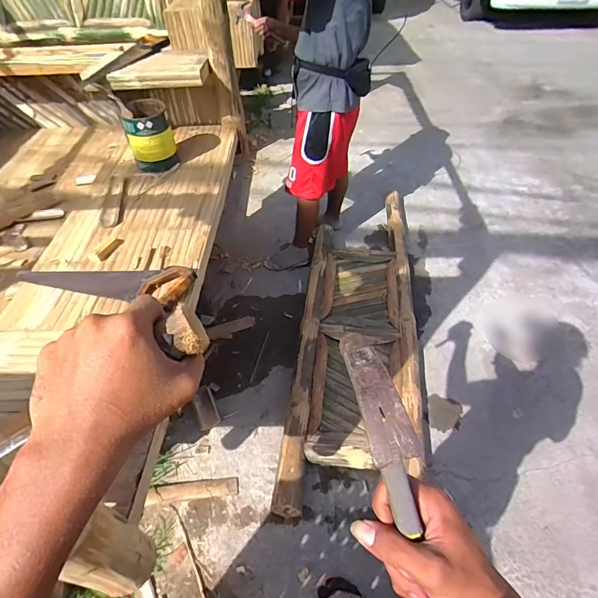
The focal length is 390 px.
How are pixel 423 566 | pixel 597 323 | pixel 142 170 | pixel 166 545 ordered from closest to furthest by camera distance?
pixel 423 566 → pixel 166 545 → pixel 142 170 → pixel 597 323

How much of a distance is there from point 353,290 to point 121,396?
1.706m

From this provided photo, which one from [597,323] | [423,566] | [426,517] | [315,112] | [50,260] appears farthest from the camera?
[597,323]

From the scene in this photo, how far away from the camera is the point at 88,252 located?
3.730ft

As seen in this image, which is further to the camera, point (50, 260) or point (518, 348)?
point (518, 348)

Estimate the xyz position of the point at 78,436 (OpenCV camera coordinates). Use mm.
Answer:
(-132, 83, 232)

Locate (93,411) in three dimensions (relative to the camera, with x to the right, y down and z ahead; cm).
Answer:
(-12.7, 6.9, 23.8)

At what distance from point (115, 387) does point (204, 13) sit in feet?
5.179

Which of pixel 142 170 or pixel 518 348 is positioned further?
pixel 518 348

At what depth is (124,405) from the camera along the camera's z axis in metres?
0.246

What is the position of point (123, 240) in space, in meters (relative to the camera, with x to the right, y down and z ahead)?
(-0.537, -0.179, 1.178)

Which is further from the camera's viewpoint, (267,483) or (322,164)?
(322,164)

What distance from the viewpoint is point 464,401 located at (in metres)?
1.574

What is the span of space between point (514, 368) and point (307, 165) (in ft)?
4.258

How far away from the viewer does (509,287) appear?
204.4 centimetres

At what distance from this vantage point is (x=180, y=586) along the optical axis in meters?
1.211

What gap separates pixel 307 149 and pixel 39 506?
1764mm

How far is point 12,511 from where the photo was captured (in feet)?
0.703

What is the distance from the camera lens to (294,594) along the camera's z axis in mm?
1185

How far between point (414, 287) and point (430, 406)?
67.2 centimetres

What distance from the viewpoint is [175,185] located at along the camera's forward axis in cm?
137.7

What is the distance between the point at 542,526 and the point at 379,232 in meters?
1.575

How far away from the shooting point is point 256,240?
2346mm
